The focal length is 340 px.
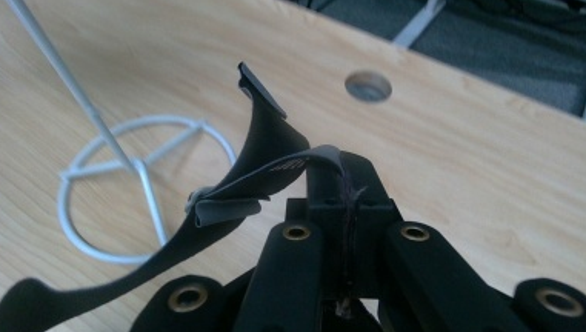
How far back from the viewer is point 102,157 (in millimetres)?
285

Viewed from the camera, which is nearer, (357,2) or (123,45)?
(123,45)

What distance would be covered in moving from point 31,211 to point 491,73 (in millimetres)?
1482

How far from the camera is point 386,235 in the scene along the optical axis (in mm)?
72

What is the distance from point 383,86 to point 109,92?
27.6 cm

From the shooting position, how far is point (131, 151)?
0.29 m

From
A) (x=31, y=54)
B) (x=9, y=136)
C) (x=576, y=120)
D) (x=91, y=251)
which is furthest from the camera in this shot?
(x=31, y=54)

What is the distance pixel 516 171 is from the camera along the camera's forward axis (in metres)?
0.29

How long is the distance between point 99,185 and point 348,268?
25.5 centimetres

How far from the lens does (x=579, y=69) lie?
1.32m

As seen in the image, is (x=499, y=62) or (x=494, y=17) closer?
(x=499, y=62)

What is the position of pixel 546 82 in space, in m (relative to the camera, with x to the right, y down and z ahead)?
(0.993, -0.328, 1.268)

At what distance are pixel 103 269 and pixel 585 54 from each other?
186.5 cm

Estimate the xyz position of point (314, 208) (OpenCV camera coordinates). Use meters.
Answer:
(0.005, 0.010, 0.078)

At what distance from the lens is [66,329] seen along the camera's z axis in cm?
21.2

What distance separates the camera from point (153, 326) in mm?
52

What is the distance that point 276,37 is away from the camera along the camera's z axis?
15.42 inches

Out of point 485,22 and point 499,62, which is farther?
point 485,22

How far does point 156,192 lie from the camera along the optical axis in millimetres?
269

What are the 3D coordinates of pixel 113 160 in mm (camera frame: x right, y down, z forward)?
(-151, -5, 285)

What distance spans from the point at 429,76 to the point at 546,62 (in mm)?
1370

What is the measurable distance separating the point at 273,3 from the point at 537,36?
1546mm

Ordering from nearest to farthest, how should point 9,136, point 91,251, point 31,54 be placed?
point 91,251, point 9,136, point 31,54
